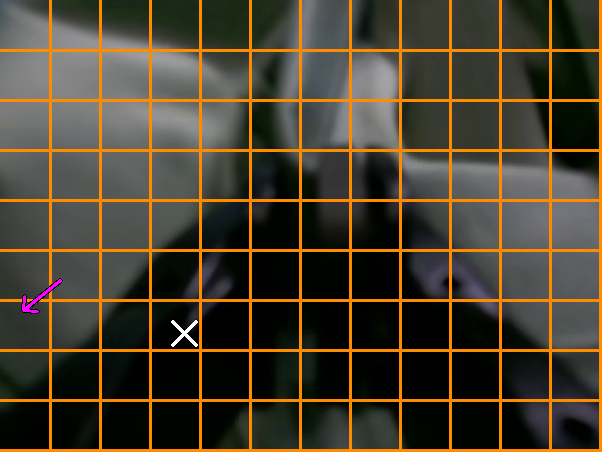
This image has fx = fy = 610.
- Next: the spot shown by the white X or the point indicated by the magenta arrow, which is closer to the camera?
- The spot shown by the white X.
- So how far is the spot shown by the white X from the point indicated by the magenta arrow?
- 7.1 cm.
